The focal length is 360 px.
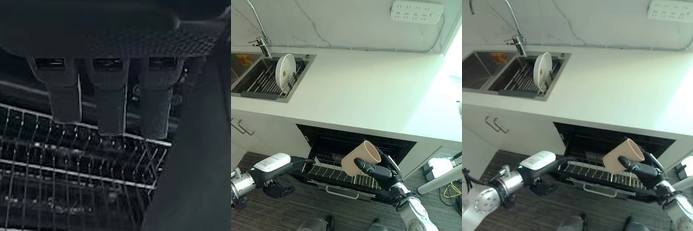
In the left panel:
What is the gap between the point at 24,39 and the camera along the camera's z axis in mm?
77

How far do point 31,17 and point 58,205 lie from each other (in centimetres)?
50.7

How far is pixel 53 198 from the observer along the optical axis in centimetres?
54.8

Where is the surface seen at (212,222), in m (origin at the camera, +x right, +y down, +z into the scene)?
(0.020, 0.022, 0.074)

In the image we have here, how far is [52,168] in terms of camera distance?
0.569 m

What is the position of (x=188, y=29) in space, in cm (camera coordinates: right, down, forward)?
(1.5, -1.8, 7.3)

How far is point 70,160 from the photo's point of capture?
0.587m

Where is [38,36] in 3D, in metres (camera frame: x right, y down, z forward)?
(-0.016, -0.016, 0.075)

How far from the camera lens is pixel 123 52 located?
3.24 inches

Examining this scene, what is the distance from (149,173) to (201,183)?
568 millimetres

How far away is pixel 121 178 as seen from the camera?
2.029 feet

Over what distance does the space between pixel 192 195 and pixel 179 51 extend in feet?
0.110

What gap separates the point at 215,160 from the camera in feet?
0.230

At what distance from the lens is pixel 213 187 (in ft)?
0.235

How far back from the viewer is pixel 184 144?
7.7cm
